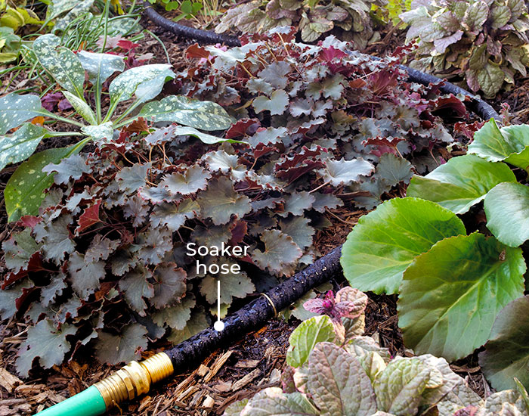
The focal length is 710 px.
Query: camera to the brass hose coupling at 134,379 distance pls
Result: Roughly 60.9 centimetres.
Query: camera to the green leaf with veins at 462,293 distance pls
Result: Roughly 62.3 centimetres.
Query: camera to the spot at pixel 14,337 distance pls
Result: Roughly 68.7 centimetres.
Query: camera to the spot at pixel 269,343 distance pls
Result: Roughly 66.1 centimetres.
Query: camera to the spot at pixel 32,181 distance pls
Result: Roughly 80.2 centimetres.
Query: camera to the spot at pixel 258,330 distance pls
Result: Roughly 67.9 centimetres.
